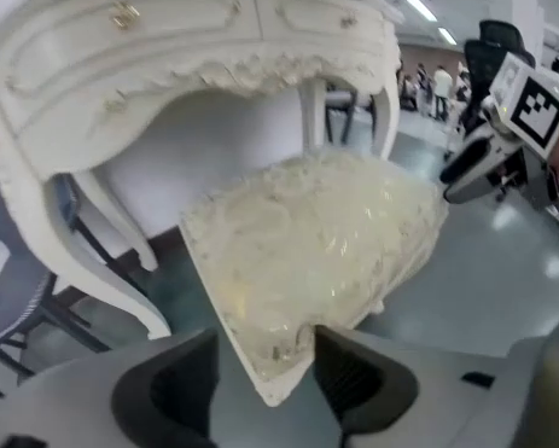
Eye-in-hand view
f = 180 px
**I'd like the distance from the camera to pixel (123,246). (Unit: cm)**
Close to 55.8 centimetres.

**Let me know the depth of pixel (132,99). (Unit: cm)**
It's roughly 16.5 centimetres from the lens.

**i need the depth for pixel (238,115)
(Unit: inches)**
Depth: 26.2 inches.

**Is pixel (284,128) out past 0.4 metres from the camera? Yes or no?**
Yes.

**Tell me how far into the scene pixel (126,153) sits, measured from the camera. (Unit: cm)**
Maybe 47.6 centimetres.

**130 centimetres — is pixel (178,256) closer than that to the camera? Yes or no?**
Yes.

